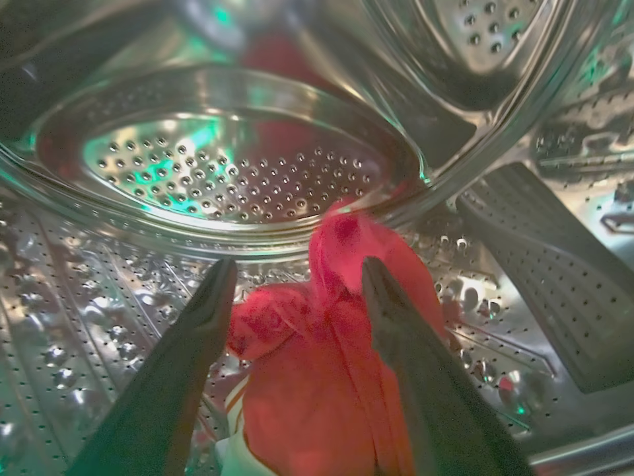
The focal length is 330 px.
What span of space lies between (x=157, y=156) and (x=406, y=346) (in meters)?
0.29

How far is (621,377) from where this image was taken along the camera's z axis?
5.91 inches

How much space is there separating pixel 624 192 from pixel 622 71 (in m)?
0.07

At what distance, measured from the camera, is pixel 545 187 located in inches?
8.36

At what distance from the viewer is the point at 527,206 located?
0.698ft

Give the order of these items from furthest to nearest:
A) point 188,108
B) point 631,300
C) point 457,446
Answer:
point 188,108
point 631,300
point 457,446

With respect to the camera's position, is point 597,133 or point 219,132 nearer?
point 597,133

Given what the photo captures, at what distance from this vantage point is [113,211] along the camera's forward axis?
0.30 metres

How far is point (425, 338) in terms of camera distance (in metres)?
0.07

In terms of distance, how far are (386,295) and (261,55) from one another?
0.23m

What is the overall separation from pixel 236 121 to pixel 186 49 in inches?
2.60

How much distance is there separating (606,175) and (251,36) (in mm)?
249

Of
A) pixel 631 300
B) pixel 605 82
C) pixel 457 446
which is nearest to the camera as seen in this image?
pixel 457 446

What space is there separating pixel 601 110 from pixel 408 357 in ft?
0.73

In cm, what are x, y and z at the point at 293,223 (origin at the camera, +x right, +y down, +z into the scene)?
(-2.5, -1.6, 33.7)

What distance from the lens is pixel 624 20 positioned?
177 millimetres

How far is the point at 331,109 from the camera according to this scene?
278 millimetres

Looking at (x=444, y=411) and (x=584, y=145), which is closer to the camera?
(x=444, y=411)

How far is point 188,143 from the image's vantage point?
11.41 inches

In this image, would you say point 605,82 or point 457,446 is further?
point 605,82

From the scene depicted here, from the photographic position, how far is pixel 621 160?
0.589 ft

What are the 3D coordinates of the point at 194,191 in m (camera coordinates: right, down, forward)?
(-0.121, -0.046, 0.316)

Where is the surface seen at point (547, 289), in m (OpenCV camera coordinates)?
(0.130, 0.029, 0.185)
